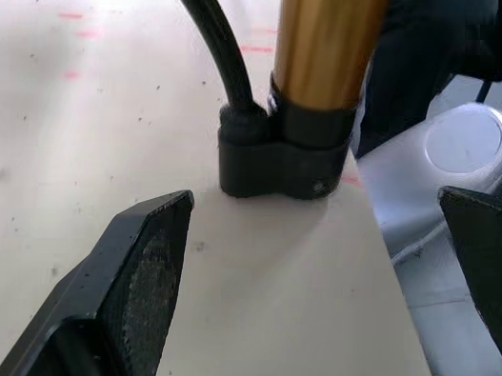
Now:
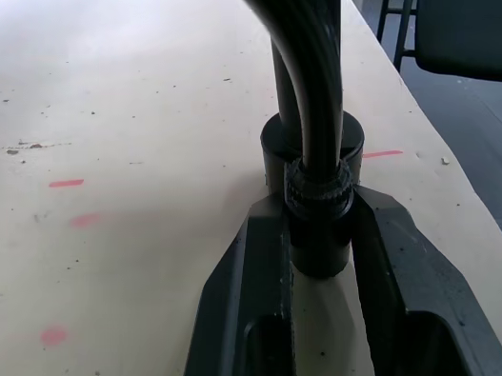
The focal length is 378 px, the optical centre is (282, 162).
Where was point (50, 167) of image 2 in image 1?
[67, 18]
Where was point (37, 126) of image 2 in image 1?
out of view
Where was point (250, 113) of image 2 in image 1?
hidden
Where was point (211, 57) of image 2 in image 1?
out of view
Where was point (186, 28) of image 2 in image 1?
out of view
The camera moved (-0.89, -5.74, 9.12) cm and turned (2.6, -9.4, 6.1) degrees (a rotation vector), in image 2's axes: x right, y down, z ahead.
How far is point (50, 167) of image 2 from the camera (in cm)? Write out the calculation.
Match in image 1: (67, 18)
Lens distortion: small
Corrected for the turn = (67, 18) rotated by (-2.6, 9.4, -6.1) degrees = (133, 66)
Disparity in y = 66 − 167 = -101 px
Pixels from centre = 66 − 162 = -96 px
Depth = (focal length × move down − pixels from centre × move ahead) ÷ disparity = (378 × (-5.74) − (-96) × 9.12) ÷ (-101) = (-2169.72 − (-875.52)) ÷ (-101) = -1294.2 ÷ (-101) = 12.8 cm
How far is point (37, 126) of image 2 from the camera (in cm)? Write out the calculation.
Match in image 1: out of view, so can't triangulate
Depth by eye ≈ 14.0 cm
